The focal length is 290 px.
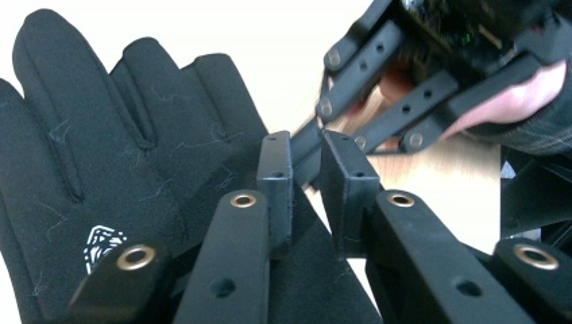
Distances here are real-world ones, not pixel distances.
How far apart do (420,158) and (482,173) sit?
70 millimetres

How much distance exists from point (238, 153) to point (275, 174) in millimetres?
98

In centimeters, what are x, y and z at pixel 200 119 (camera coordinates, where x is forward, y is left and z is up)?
(17.8, 5.2, 2.6)

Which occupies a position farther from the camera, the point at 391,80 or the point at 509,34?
the point at 391,80

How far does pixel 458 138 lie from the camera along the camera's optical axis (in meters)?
0.257

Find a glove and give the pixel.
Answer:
[120,169]

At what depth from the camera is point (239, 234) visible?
0.064 metres

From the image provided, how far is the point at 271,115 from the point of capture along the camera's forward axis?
192 millimetres

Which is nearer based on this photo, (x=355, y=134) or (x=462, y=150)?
(x=355, y=134)

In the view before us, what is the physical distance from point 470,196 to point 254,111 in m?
0.179

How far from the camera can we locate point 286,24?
9.42 inches

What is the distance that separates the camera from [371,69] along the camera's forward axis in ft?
0.415

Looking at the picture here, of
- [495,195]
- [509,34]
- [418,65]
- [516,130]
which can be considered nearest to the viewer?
[509,34]

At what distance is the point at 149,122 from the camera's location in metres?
0.173

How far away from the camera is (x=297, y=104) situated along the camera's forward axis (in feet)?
0.669

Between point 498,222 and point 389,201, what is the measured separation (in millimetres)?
210

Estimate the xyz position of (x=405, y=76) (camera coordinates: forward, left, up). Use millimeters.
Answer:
(143, -58, 42)

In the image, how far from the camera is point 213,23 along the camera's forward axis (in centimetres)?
20.6
